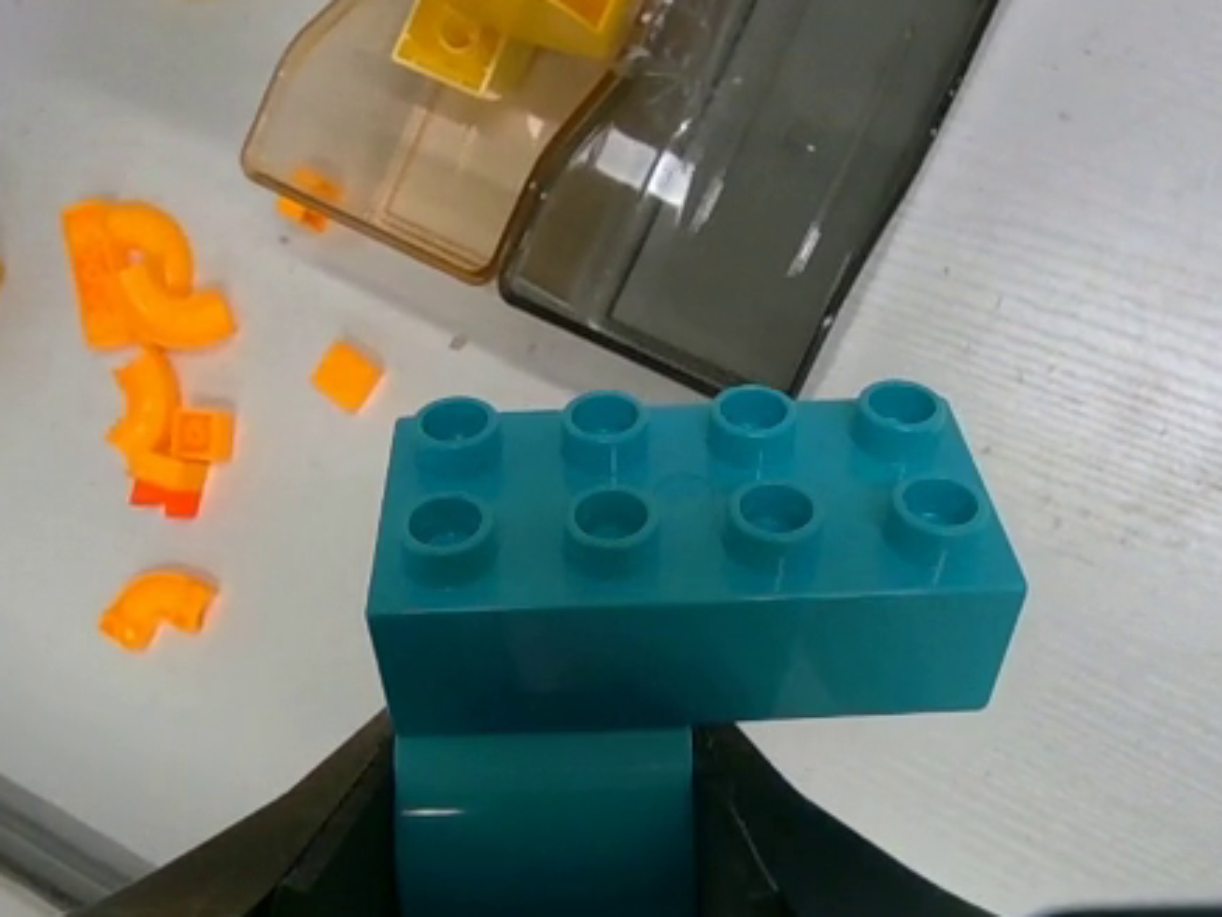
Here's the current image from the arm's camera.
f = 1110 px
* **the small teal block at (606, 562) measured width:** 0.038 metres
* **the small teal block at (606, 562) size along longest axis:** 0.066 metres
